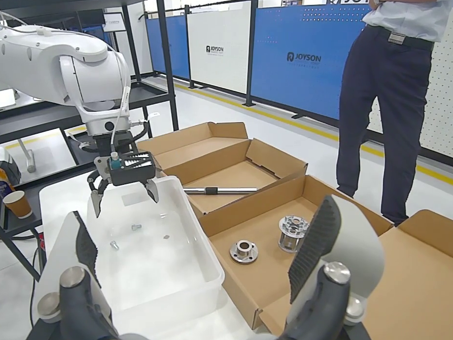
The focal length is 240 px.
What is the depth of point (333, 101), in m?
2.072
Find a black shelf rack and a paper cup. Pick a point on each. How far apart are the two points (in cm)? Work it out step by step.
Black shelf rack: at (26, 120), depth ≈ 79.6 cm
Paper cup: at (15, 201), depth ≈ 87.1 cm
Offset in the image plane ≈ 30.3 cm
Depth offset = 87.1 − 79.6 = 7.5 cm
Straight-line distance = √(offset in the image plane² + depth offset²) = √(30.3² + 7.5²) = 31.2 cm
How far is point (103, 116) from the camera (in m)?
0.381
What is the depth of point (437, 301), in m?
0.311
